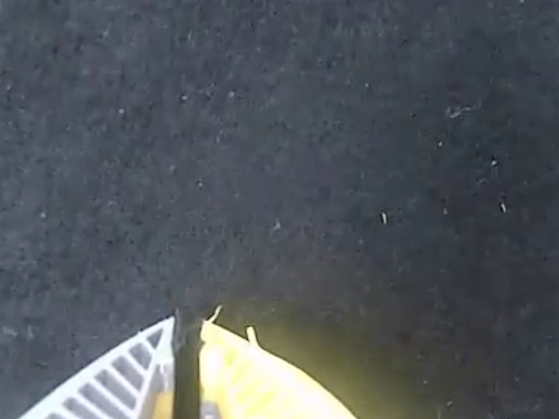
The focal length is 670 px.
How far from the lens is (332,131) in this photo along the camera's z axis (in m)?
0.145

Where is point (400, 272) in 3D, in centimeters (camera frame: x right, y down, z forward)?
(2.6, 1.4, 14.5)

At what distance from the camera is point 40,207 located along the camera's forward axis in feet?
0.427

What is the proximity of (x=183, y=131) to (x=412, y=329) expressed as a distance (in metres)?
0.064

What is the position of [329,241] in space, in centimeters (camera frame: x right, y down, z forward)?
(1.0, 0.7, 14.2)

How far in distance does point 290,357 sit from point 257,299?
0.014 m

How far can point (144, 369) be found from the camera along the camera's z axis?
4.64 inches

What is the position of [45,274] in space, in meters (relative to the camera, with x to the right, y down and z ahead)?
(-0.045, 0.013, 0.129)

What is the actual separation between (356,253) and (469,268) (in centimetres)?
2.6

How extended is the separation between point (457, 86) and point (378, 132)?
2.1 cm

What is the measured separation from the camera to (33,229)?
13.0 cm

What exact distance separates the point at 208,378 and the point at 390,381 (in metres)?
0.045

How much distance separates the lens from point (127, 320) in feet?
0.432

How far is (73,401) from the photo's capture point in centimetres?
10.2

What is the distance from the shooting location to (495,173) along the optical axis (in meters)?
0.152

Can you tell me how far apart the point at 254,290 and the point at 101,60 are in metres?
0.056

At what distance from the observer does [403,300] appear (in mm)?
144

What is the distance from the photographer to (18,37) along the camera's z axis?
0.133 metres
